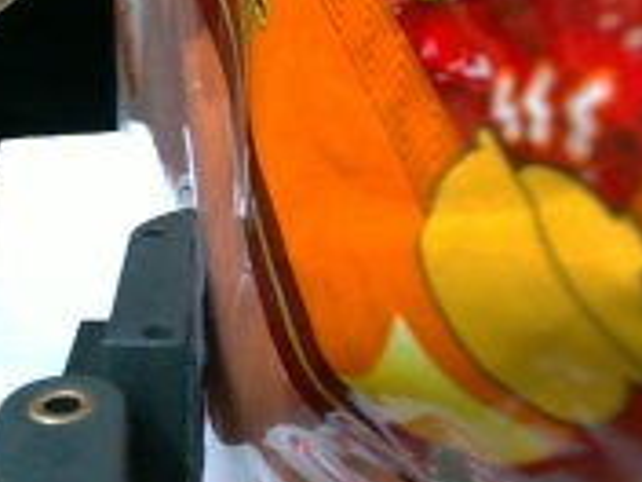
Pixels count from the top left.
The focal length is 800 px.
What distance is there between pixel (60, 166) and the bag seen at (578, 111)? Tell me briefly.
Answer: approx 44.5 cm
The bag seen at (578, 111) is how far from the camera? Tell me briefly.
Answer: About 4.7 cm from the camera.
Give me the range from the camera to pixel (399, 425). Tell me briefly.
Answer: It's about 6.6 cm away.
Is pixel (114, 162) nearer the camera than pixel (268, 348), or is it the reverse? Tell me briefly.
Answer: I'd say pixel (268, 348).
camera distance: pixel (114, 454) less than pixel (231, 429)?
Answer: Yes.
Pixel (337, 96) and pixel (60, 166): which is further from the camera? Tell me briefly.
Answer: Probably pixel (60, 166).
